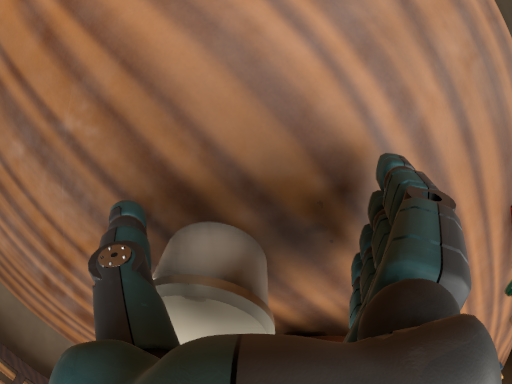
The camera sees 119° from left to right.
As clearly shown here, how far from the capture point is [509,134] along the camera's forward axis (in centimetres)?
16.5

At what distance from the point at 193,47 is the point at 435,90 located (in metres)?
0.194

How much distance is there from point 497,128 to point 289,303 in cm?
30.1

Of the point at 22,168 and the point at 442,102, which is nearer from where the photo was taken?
the point at 442,102

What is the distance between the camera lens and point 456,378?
2.1 cm

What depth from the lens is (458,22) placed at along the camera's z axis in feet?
0.414

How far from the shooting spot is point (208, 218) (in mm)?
208

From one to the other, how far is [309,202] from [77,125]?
0.212 metres

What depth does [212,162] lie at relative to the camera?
0.611 feet

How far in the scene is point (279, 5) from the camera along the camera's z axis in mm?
136

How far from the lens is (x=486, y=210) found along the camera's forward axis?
8.09 inches

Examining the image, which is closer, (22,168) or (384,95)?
(384,95)

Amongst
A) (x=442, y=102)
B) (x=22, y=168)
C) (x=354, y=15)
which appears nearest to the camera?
(x=354, y=15)

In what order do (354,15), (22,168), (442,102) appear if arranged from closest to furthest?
(354,15)
(442,102)
(22,168)

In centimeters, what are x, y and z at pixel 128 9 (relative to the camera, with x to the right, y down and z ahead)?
(-9.6, -13.7, 13.3)

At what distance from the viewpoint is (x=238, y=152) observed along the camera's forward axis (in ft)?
0.600

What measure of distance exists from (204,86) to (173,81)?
0.024 m

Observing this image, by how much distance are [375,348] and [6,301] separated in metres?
1.638

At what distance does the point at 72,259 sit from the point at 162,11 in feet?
0.929

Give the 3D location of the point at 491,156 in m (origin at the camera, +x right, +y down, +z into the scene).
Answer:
(0.252, -0.038, 0.177)

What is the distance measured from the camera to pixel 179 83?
160 mm

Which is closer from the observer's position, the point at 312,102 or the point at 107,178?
the point at 312,102

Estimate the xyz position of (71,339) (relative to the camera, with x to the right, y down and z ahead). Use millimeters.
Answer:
(-376, 301, 341)
